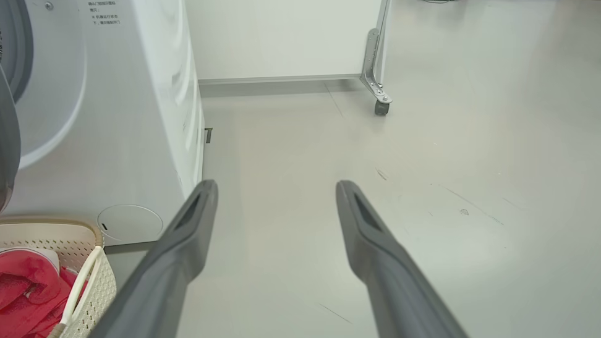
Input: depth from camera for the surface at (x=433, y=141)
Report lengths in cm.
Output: around 94.0 centimeters
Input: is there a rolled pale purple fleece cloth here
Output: no
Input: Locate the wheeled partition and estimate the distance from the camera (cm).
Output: (x=379, y=106), 102.6 centimeters
